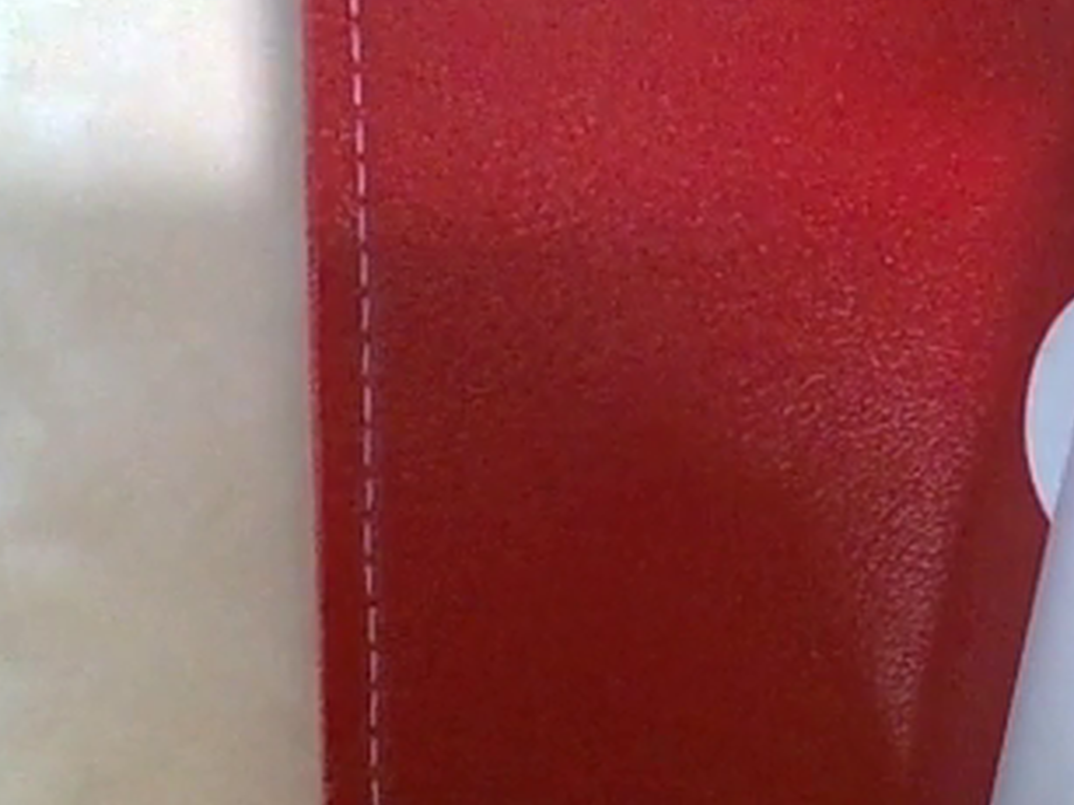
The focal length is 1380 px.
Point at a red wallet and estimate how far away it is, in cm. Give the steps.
Location: (708, 208)
Edge pixels: (315, 420), (1021, 401)
Span in pixels = sqrt((1021 - 315)**2 + (420 - 401)**2) = 706 px
Actual span ~ 5.3 cm
Distance = focal length * actual span / span in pixels = 1380 * 5.3 / 706 = 10.4 cm
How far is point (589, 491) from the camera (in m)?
0.097
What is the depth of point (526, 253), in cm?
9.6
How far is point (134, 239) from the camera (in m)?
0.092
